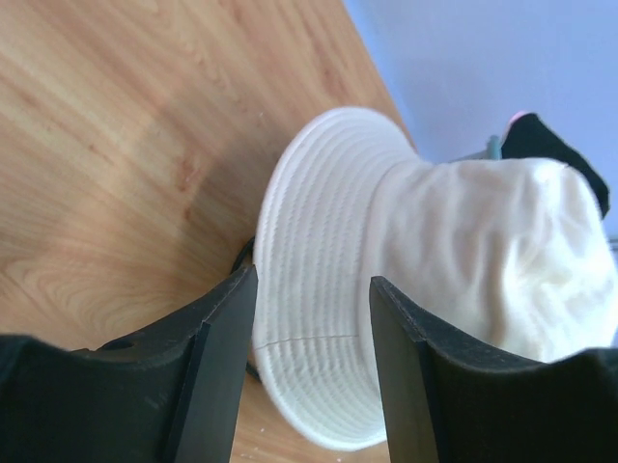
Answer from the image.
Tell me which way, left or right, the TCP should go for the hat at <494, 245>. right
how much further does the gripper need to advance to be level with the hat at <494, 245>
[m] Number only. 0.029
